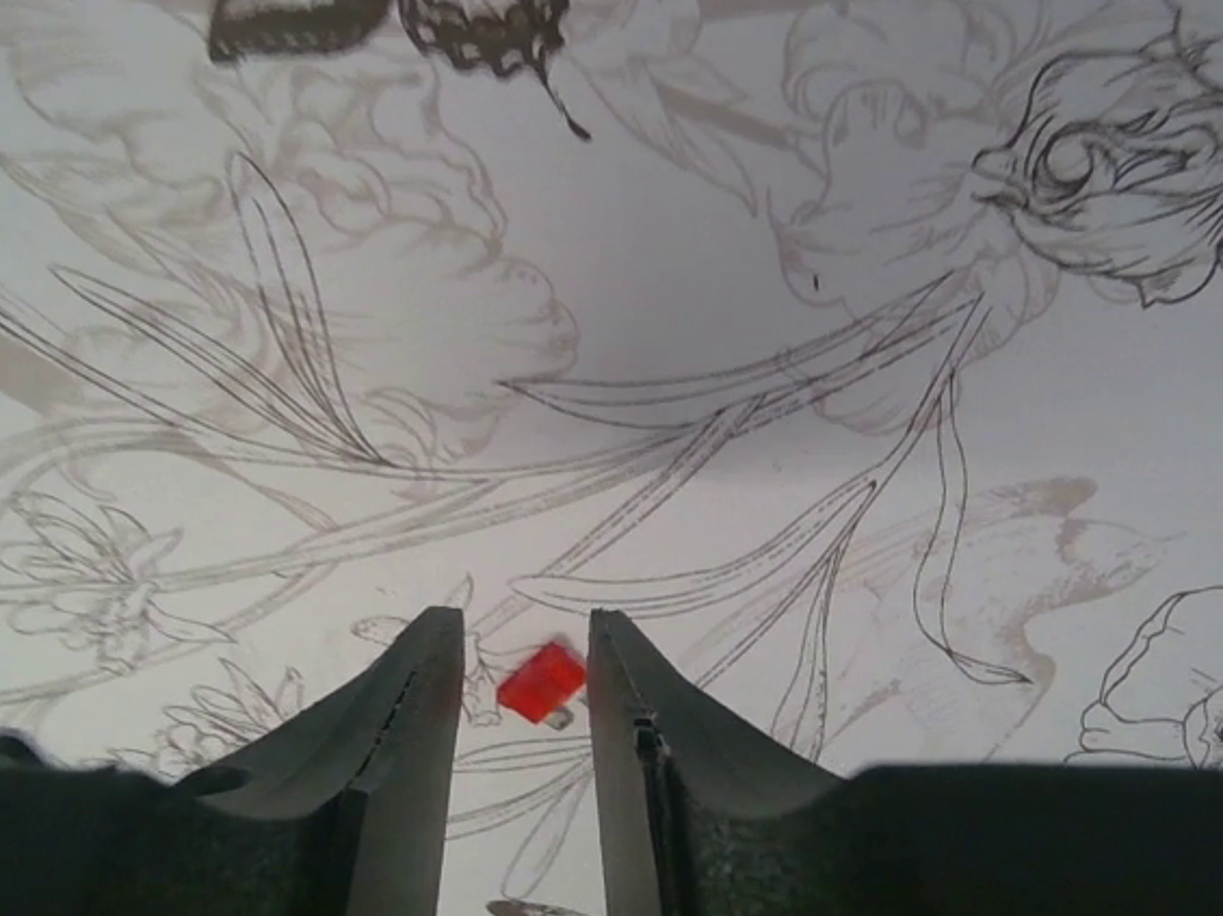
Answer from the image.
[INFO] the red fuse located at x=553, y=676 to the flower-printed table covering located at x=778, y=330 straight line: 0.09 m
